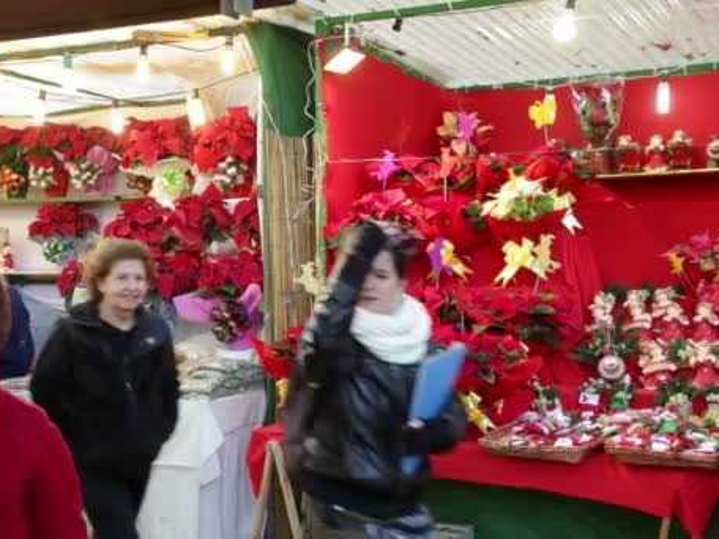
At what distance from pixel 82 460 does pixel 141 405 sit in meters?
0.27

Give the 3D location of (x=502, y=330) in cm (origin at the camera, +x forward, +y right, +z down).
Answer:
(441, 64, 27)

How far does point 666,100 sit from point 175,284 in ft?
8.26

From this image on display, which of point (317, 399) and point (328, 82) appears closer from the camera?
point (317, 399)

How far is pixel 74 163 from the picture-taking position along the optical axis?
5.67 meters

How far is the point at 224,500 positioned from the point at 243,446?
296mm

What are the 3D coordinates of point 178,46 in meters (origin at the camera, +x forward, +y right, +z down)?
(4.84, -0.90, -1.11)

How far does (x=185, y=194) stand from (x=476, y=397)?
1988mm

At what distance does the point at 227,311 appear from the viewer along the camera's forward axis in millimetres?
4826

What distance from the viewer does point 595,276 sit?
4.97 meters

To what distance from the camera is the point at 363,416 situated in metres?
2.60

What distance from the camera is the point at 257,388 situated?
4895 millimetres

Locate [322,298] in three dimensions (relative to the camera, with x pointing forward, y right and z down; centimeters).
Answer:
(266, -10, 8)

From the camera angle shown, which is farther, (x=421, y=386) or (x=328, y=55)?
(x=328, y=55)

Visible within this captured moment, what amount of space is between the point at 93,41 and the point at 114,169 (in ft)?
3.20

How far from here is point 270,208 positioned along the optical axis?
475 cm

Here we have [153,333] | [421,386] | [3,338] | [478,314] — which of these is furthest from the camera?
[478,314]

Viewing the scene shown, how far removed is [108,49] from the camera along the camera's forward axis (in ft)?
16.0

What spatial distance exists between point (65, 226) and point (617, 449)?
3.41 m

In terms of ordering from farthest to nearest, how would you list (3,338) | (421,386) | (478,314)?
(478,314) → (421,386) → (3,338)

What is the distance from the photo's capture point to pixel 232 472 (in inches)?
185

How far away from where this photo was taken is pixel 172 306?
16.4 ft

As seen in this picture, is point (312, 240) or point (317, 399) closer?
point (317, 399)
